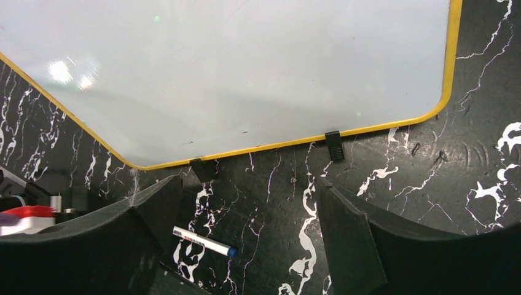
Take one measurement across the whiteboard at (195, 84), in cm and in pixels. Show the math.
True size: about 34.5 cm
Edges: (33, 84), (451, 84)
Apparent size = 451 - 33 = 418 px
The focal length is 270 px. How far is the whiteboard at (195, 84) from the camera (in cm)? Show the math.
Depth = focal length * true size / apparent size = 270 * 34.5 / 418 = 22.3 cm
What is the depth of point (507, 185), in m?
0.220
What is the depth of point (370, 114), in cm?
23.0
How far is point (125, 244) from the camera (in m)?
0.087
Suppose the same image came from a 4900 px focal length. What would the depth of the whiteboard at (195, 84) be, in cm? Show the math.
Depth = focal length * true size / apparent size = 4900 * 34.5 / 418 = 404.4 cm
